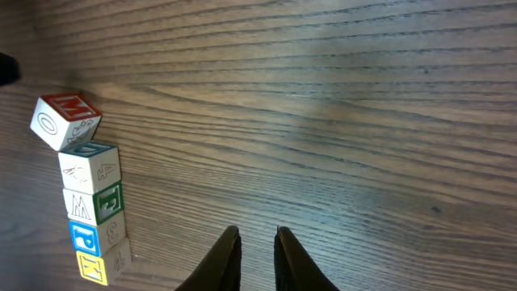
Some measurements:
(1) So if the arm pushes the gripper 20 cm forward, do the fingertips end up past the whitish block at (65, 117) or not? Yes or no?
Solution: yes
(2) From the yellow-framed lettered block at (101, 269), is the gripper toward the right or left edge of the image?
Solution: right
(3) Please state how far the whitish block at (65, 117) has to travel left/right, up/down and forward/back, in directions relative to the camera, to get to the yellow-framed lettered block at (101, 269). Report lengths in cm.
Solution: 0.4 right; 12.7 down; 3.6 forward
